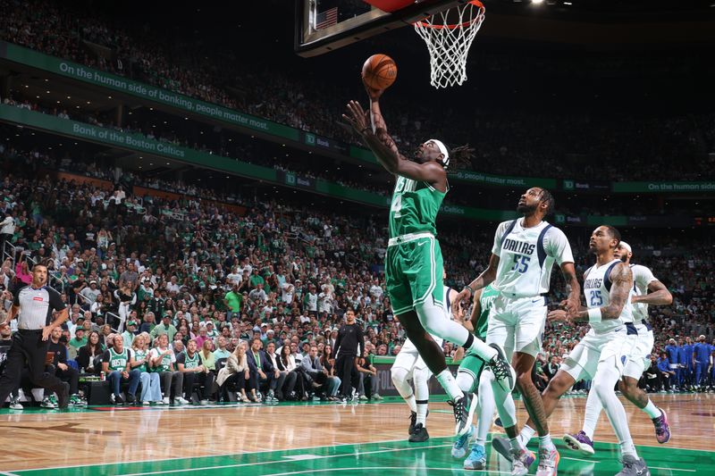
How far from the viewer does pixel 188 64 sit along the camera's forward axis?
31.3m

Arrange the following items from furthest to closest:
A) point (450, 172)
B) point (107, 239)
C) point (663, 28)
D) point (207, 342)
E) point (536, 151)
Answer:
point (536, 151)
point (663, 28)
point (107, 239)
point (207, 342)
point (450, 172)

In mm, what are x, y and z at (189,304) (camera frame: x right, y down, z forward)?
(-4281, 1712, 18234)

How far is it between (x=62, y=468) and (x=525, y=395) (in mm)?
3489

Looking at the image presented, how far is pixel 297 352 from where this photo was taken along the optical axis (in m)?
16.2

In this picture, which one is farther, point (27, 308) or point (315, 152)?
point (315, 152)

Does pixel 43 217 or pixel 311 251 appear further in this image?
pixel 311 251

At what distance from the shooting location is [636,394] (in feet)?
24.7

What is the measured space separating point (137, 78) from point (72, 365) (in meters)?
17.2

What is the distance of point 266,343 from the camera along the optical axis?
1620 cm

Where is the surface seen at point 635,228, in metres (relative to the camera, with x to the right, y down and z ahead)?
(17.31, -0.61, 44.38)

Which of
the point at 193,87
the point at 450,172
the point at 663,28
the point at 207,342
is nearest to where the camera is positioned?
the point at 450,172

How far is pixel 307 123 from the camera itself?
33875 millimetres

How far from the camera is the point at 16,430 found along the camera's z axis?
25.6 feet

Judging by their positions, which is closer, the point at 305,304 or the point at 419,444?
the point at 419,444

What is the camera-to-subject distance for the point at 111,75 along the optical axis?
25484mm

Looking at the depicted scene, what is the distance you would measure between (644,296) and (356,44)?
95.3 ft

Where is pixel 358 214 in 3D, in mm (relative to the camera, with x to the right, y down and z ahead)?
(72, -1240, 38094)

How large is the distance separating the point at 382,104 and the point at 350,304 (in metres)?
20.6

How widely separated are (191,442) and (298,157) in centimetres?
2923

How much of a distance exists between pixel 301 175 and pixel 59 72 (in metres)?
11.6

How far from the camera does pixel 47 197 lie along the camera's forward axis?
2077 centimetres

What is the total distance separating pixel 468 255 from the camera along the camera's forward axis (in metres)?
39.3
